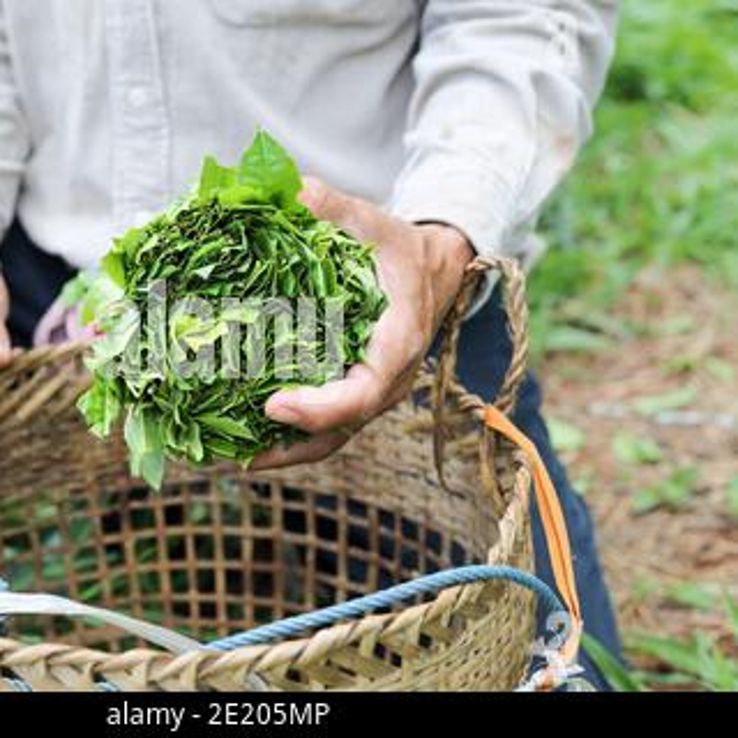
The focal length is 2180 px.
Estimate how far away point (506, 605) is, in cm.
108.1
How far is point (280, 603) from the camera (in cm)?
146.4
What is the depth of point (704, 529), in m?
1.64
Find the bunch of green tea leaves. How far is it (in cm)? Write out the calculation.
Position in the image: (222, 317)
Edge pixels: (130, 464), (300, 183)
Span in the image = sqrt((300 - 130)^2 + (464 - 183)^2) = 328 px
Physical span: about 17.1 cm
Depth = focal length * physical span / span in the image = 2180 * 17.1 / 328 = 113.7 cm
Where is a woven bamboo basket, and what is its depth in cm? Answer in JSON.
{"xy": [157, 538], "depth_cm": 145.7}
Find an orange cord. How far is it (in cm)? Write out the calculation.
Position in the image: (550, 524)
Edge pixels: (494, 407), (575, 656)
Span in the image = sqrt((575 - 494)^2 + (656 - 407)^2) = 262 px
Physical span: about 13.7 cm
Depth = focal length * physical span / span in the image = 2180 * 13.7 / 262 = 114.0 cm
